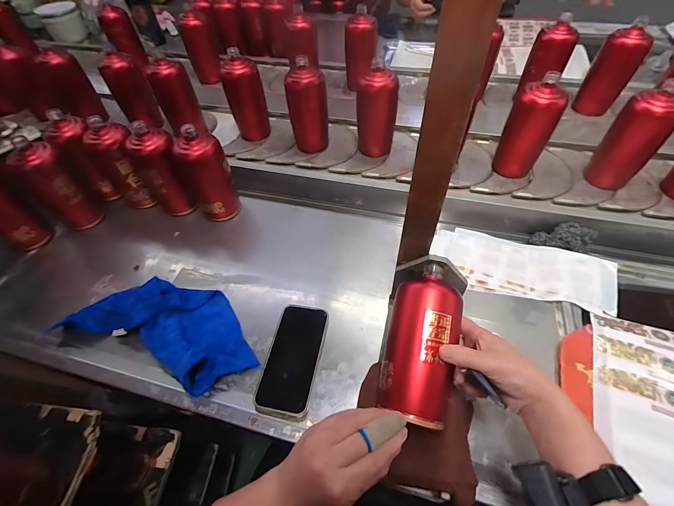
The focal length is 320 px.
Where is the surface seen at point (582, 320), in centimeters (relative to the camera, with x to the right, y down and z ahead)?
(37.6, 10.4, 49.5)

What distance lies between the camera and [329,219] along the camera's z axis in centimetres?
62.3

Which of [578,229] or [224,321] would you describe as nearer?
[224,321]

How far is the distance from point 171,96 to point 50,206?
1.095 feet

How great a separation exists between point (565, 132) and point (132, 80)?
967mm

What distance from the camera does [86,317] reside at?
500mm

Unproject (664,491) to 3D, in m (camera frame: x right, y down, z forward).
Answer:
(0.366, 0.266, 0.361)

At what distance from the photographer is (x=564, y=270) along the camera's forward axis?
538mm

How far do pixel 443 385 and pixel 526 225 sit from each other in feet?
1.340

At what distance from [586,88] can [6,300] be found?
1255mm

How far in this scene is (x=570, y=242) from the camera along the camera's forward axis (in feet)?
1.895

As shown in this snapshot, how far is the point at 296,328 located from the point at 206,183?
314 mm

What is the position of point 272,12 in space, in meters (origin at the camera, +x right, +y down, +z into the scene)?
(-0.200, -0.749, 1.006)

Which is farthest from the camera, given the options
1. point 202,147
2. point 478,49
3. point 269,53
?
point 269,53

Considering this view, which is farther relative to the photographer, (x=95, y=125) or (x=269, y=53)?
(x=269, y=53)

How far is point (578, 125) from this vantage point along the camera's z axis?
711 mm

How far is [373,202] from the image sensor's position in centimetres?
68.3

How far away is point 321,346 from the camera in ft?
1.578

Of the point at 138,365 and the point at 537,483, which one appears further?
the point at 138,365

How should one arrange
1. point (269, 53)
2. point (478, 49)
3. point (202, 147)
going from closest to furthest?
point (478, 49), point (202, 147), point (269, 53)

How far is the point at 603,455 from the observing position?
30.3cm

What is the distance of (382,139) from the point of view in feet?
2.299

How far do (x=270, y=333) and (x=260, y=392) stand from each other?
0.300 ft
